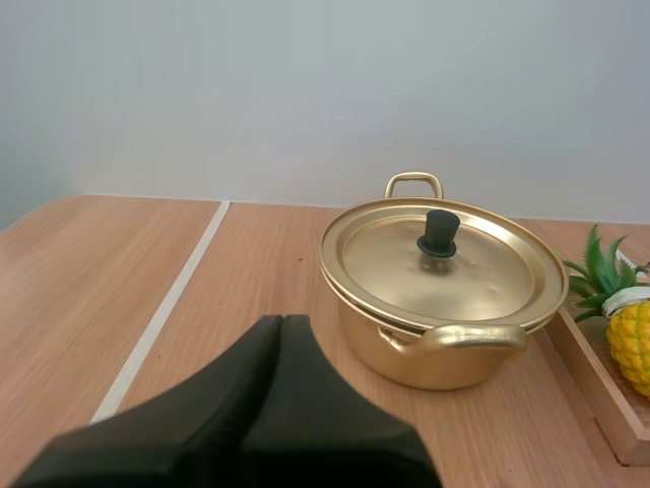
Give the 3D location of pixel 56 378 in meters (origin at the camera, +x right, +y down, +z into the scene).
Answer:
(-0.188, 0.093, 0.267)

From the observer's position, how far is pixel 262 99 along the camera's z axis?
1.407ft

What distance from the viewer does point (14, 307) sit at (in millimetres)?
324

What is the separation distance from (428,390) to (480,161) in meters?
0.288

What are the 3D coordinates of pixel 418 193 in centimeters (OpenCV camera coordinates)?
(10.5, -6.0, 48.0)

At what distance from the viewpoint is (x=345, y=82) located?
1.366ft

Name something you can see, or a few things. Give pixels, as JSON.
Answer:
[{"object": "lidded pot", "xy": [447, 360]}]

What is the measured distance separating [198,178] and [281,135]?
0.394ft

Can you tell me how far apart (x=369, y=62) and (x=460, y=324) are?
30.5 centimetres

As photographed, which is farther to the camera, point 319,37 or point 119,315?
point 319,37

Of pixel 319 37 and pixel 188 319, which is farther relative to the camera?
pixel 319 37

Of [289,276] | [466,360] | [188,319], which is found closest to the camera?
[466,360]

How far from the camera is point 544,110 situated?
420 millimetres

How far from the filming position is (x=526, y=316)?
22.7cm

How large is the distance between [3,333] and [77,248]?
0.120 metres

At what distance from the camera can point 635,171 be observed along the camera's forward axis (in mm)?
449

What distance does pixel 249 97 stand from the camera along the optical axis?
428 millimetres

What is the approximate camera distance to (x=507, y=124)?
430 mm
